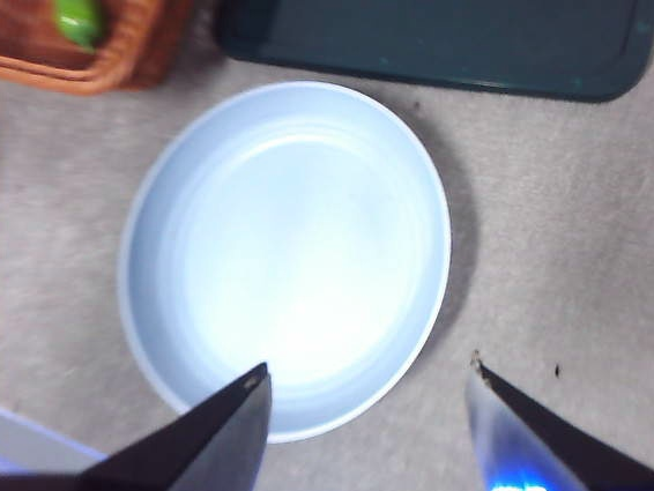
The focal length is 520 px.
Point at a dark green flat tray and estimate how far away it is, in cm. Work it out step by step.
Location: (441, 47)
Opposite edges: (223, 51), (653, 51)
Size in pixels = 653 − 223 = 430 px
True size ≈ 25.6 cm
Depth = focal length × true size / size in pixels = 520 × 25.6 / 430 = 31.0 cm
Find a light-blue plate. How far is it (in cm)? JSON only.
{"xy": [285, 247], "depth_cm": 31.3}
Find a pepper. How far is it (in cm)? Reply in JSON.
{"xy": [77, 19], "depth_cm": 34.8}
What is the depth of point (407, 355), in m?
0.260
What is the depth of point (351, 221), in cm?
30.4
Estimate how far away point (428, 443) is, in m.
0.271
